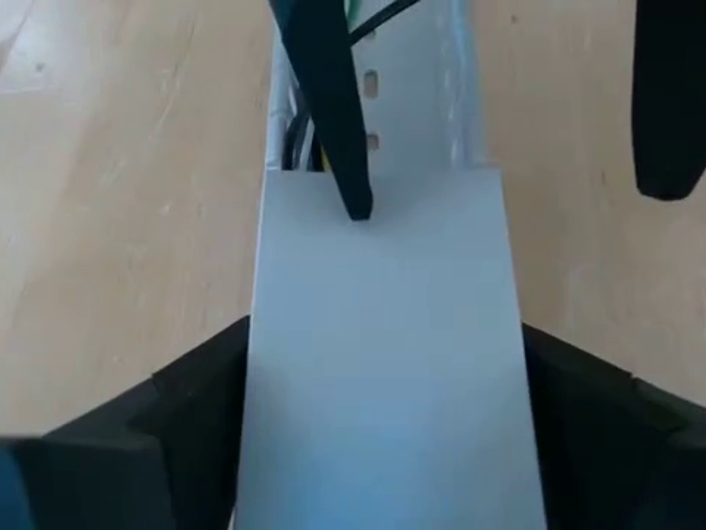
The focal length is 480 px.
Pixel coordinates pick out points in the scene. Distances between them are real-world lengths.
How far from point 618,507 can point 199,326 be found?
0.114 m

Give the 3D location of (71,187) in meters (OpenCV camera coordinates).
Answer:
(-0.100, -0.027, 0.166)

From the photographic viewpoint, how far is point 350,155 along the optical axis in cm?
8.6

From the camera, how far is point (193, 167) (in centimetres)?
16.7

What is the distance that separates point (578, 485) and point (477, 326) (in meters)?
0.030

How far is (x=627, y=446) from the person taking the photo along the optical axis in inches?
2.59

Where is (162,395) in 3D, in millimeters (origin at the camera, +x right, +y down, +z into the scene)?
(-27, 19, 67)

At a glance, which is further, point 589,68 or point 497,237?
point 589,68

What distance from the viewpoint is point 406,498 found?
3.08 inches

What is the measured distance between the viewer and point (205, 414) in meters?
0.071

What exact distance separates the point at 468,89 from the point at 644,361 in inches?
3.59

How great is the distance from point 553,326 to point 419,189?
6.9cm

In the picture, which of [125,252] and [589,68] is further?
[589,68]

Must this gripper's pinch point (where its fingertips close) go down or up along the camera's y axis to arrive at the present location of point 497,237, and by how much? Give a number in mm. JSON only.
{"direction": "up", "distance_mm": 24}

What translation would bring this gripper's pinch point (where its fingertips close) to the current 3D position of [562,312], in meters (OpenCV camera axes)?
(0.055, -0.004, 0.034)

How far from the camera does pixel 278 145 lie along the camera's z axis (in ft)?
0.350

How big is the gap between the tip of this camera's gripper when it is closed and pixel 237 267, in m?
0.063

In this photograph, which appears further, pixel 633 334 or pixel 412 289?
pixel 633 334

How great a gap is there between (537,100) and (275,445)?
0.503ft

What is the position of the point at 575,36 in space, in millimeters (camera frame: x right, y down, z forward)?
(86, -89, 187)

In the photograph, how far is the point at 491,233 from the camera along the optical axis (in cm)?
9.8

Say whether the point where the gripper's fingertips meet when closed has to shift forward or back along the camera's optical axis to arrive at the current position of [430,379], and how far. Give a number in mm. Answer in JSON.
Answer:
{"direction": "back", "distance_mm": 25}

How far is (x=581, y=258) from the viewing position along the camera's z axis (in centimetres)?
15.0

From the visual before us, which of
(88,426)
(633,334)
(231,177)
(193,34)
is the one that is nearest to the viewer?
(88,426)

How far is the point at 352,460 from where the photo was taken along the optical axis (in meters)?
0.080

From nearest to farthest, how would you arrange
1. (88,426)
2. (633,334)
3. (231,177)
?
(88,426)
(633,334)
(231,177)

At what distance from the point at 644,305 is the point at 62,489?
0.152 m
